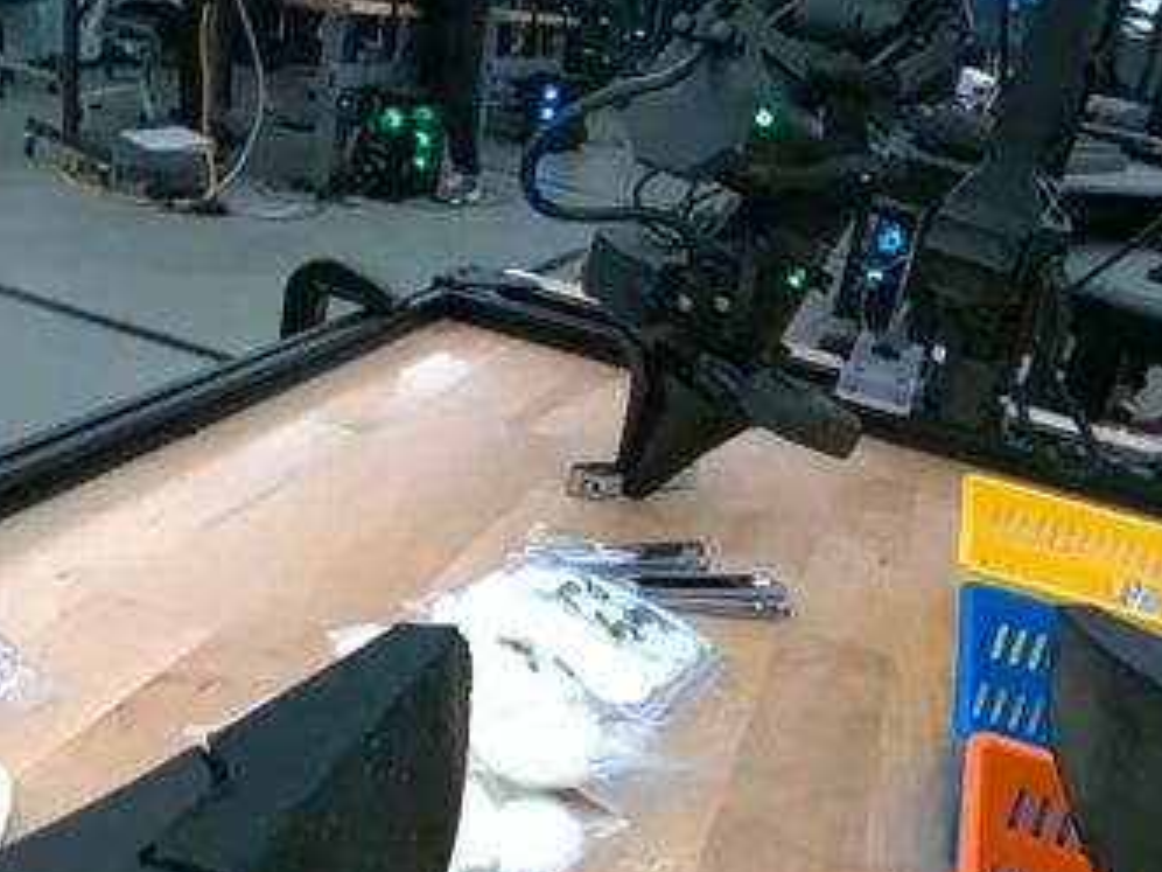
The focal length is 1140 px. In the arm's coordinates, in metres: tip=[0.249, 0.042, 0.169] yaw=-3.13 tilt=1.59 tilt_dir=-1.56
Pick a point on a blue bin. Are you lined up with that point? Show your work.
Blue bin: at (1002, 681)
Where the gripper would land if lowered vertically: below the image
Error right in the image ≈ 0.152 m
Error up in the image ≈ 0.277 m
Image right, in the arm's axes = (cos(yaw), sin(yaw)) = (cos(-3.13), sin(-3.13)) = (-1.000, -0.012)
Image up, in the arm's axes = (-sin(yaw), cos(yaw)) = (0.012, -1.000)
Move = error right × image right + error up × image up = 0.152 × (-1.000, -0.012) + 0.277 × (0.012, -1.000) = (-0.149, -0.279) m
New position = tip + move = (0.249, 0.042) + (-0.149, -0.279) = (0.100, -0.237) m
Length of the move = √((-0.149)² + (-0.279)²) = 0.316 m
Lined up (within 0.02 m)? 0.316 ≥ 0.02, so no
